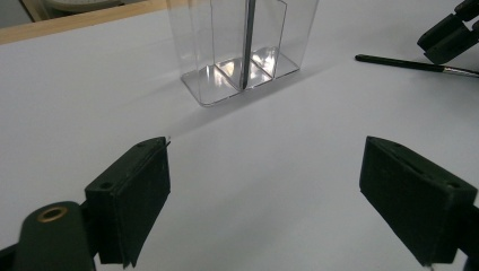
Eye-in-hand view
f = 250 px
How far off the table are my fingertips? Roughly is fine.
0.07 meters.
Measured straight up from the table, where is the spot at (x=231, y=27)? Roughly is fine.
0.07 meters.
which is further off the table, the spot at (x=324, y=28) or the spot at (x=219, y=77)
The spot at (x=219, y=77).
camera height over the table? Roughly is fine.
0.17 meters.
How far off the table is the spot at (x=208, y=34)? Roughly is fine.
0.07 meters.
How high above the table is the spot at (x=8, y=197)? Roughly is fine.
0.00 meters.
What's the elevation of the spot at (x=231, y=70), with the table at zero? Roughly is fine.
0.03 meters.
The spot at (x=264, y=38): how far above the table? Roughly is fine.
0.06 meters.
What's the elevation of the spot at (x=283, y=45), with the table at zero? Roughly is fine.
0.04 meters.
